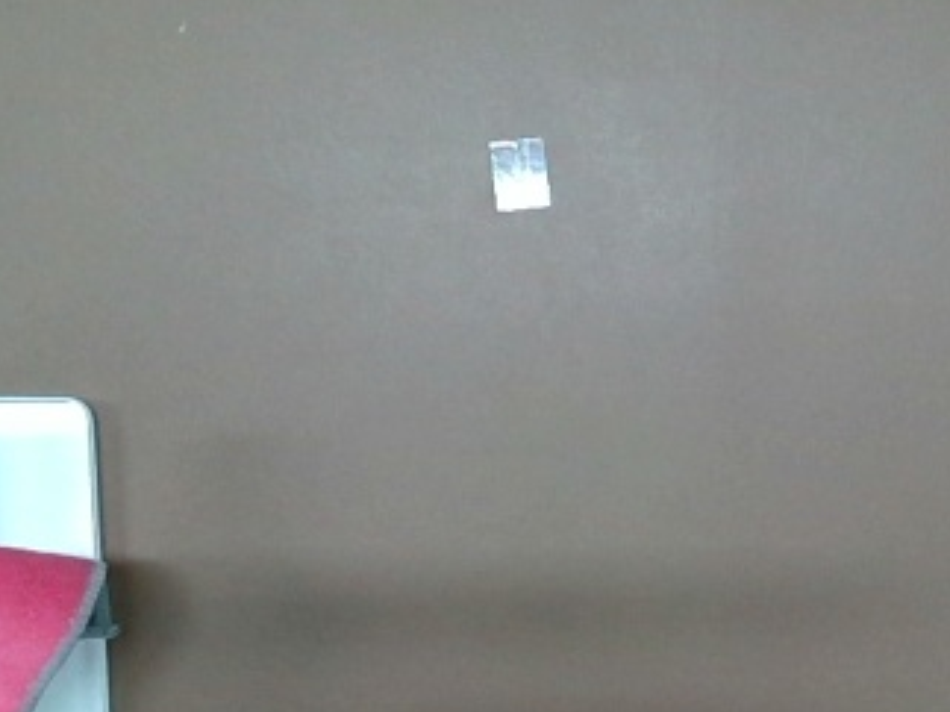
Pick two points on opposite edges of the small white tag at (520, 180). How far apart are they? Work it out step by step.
Real size ≈ 3.2 cm
Edges: (516, 141), (524, 211)
Size in the image = √((524 − 516)² + (211 − 141)²) = 70 px
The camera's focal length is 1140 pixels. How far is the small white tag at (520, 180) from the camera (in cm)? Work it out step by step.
Distance = focal length × real size ÷ size in the image = 1140 × 3.2 ÷ 70 = 52.1 cm
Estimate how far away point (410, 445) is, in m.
0.536
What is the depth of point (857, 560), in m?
0.545
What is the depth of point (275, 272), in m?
0.525
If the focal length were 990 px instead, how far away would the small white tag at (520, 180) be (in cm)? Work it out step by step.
Distance = focal length × real size ÷ size in the image = 990 × 3.2 ÷ 70 = 45.3 cm
